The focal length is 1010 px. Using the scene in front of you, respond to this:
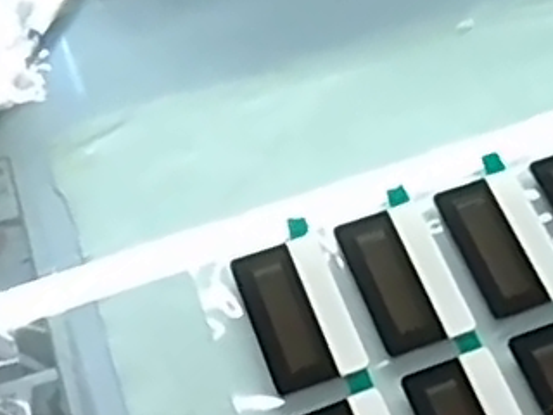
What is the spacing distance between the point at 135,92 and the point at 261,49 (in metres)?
0.058

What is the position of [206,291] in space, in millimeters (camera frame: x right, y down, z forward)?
(-26, 30, 367)

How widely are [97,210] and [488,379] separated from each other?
159 mm

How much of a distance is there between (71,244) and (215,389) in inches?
3.17

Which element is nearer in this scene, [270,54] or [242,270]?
[242,270]

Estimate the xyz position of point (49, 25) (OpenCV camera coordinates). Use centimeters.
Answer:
(-9.7, -7.8, 42.3)

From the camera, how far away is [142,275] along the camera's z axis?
14.66 inches

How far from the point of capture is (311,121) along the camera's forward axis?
40.9 cm

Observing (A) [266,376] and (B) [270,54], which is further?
(B) [270,54]

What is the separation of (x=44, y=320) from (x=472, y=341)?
0.506 feet

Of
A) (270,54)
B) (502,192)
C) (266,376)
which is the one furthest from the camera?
(270,54)

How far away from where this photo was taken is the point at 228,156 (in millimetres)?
400

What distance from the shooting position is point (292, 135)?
1.330 feet

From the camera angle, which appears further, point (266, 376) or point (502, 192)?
point (502, 192)

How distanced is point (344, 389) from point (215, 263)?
65 millimetres

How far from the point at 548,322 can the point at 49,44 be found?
230mm

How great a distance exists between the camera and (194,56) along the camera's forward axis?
0.429m

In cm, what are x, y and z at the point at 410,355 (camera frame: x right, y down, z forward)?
(4.7, 5.2, 35.8)

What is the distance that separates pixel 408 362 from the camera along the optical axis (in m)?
0.357

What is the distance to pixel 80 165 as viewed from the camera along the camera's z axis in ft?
1.319

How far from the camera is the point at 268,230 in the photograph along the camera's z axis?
0.380 meters

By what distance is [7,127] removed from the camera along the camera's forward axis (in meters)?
0.408

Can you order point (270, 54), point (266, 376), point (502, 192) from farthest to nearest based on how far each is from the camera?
1. point (270, 54)
2. point (502, 192)
3. point (266, 376)
